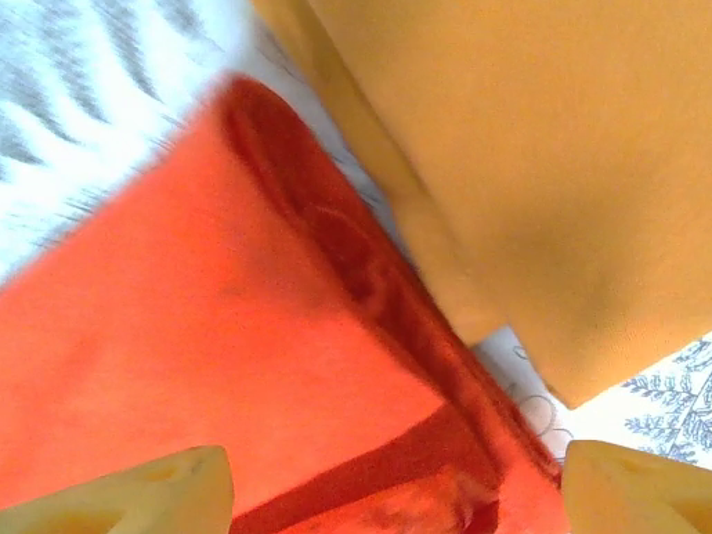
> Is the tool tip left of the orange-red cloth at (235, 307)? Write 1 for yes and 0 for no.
0
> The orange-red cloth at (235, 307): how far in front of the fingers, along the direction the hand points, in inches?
2.3in
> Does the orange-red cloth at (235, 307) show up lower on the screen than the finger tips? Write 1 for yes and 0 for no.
0
